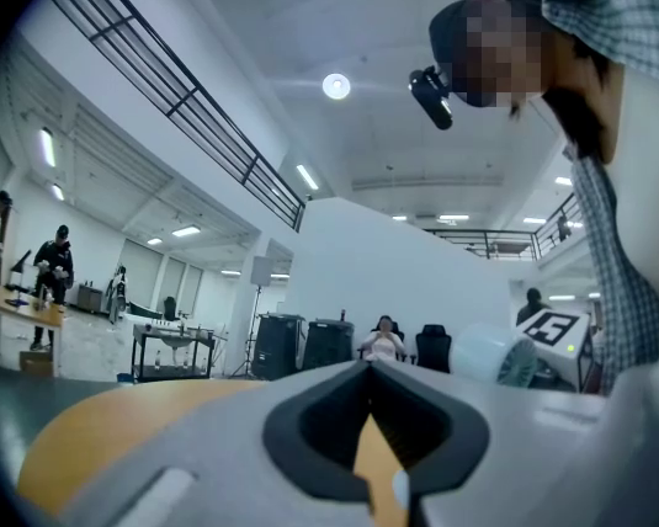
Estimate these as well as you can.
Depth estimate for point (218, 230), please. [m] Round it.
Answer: roughly 3.58 meters
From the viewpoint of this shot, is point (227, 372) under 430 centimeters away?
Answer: yes
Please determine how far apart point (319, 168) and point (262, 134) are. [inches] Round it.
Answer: roughly 68 inches
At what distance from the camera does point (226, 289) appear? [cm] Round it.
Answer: roughly 541 centimeters
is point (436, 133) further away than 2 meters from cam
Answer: yes
